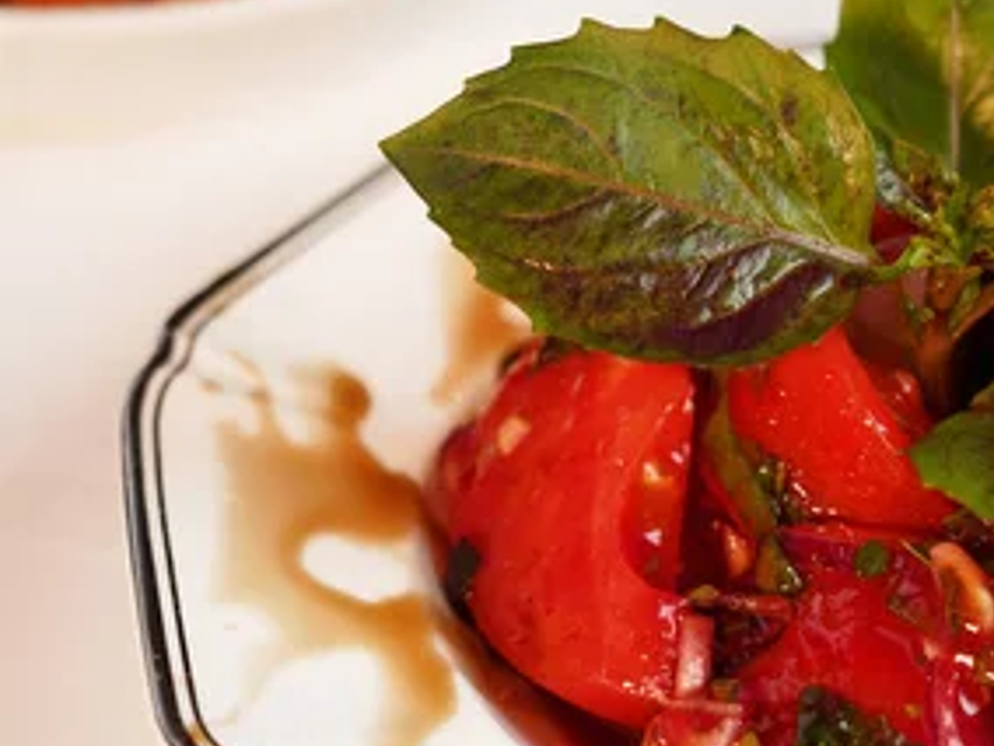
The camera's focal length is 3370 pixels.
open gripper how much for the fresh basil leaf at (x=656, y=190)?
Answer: Approx. 1.4 inches
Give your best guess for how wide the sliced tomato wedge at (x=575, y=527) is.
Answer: Approx. 1.1 inches
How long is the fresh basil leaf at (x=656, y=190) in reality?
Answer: Approx. 2.1 inches
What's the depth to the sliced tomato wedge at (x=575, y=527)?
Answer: Approx. 15.3 inches
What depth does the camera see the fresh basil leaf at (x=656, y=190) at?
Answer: Approx. 14.4 inches
